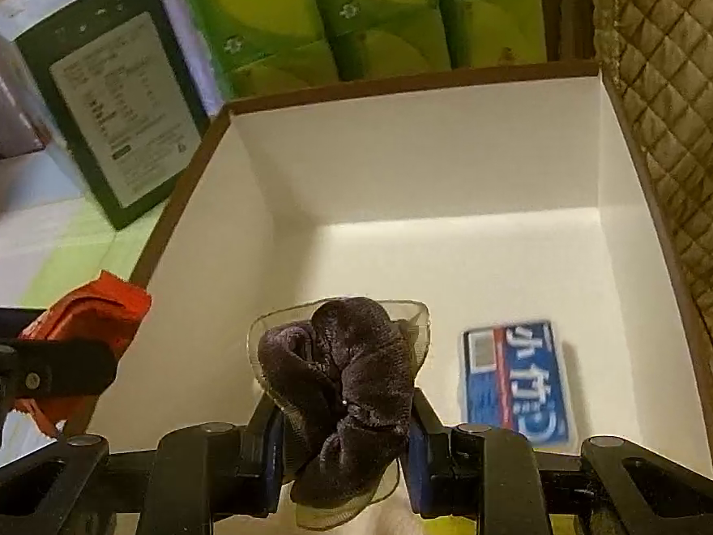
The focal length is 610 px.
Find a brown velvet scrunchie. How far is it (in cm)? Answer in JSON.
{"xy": [337, 370], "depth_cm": 12.5}
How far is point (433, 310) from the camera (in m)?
0.38
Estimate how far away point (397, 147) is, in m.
0.40
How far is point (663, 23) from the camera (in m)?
0.45
